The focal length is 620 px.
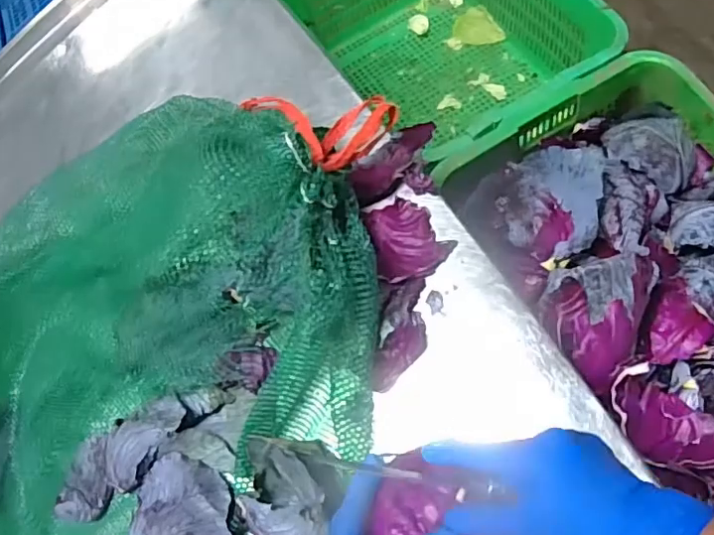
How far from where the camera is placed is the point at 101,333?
2.081ft

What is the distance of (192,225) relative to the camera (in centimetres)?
49.0

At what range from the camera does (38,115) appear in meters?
0.865

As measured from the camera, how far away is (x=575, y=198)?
690 millimetres

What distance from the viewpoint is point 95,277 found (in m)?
0.650

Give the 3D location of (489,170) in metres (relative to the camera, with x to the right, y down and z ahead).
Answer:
(0.174, -0.133, 0.814)

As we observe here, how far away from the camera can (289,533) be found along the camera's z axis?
49.8 centimetres

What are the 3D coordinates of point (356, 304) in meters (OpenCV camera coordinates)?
(-0.001, 0.031, 0.517)

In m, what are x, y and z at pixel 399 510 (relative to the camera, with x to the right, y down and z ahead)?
(0.025, 0.164, 0.391)

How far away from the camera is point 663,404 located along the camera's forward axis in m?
0.595

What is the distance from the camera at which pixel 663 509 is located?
0.311 meters

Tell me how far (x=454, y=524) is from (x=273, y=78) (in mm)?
557

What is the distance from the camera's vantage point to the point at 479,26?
1.311 m
